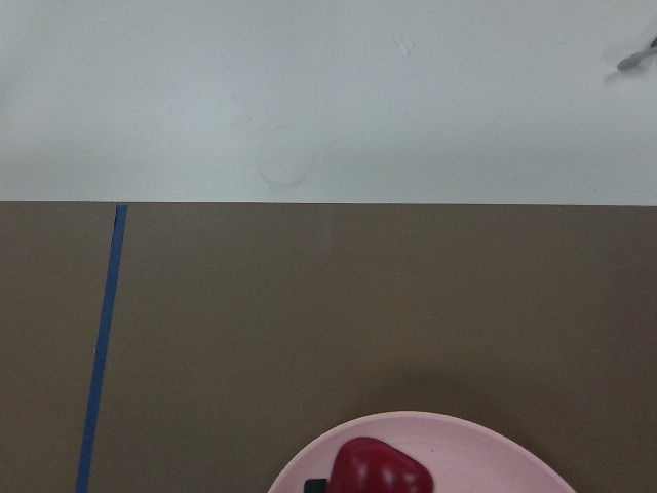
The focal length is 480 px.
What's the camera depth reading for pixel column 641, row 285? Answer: Around 10.3 inches.
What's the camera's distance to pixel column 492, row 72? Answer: 15.9 inches, roughly.
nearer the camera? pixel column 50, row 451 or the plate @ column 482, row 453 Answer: The closer one is the plate @ column 482, row 453.
